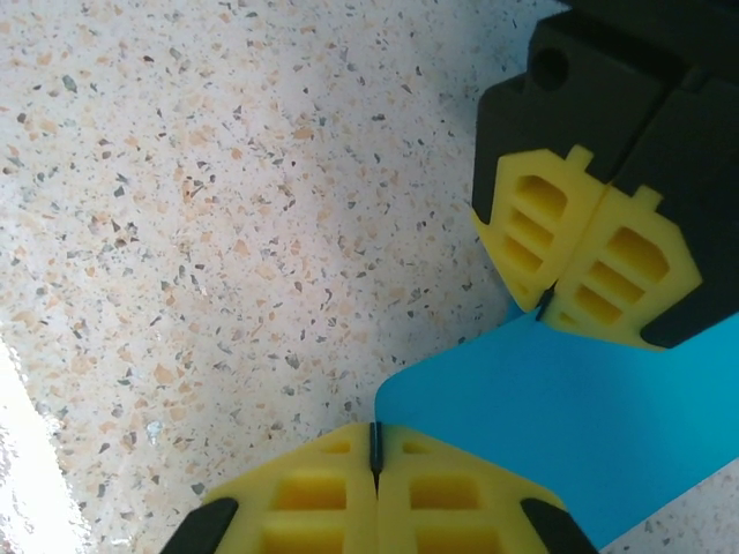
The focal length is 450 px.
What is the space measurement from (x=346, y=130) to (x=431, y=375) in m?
0.077

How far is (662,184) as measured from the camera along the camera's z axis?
0.211 ft

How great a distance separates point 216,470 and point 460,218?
10.2 cm

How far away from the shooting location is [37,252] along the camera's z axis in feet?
0.356

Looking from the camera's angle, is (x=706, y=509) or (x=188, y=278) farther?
(x=706, y=509)

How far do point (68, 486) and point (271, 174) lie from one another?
9.3 cm

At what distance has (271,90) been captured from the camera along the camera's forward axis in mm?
129

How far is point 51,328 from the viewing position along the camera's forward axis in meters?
0.108

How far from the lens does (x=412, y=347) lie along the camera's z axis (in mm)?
137

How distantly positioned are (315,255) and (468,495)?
3.10 inches

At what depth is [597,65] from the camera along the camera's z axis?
0.204 ft

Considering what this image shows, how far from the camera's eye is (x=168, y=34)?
0.399 ft

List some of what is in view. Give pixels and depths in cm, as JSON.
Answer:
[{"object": "sheet", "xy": [601, 427], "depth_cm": 15.1}]

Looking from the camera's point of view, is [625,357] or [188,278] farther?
[625,357]

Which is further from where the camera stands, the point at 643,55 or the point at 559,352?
the point at 559,352

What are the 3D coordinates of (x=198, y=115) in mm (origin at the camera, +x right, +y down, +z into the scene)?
(-47, -45, 123)

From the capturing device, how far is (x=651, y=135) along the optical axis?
61mm

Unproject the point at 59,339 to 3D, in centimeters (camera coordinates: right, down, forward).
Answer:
(-7.5, 1.4, 10.8)
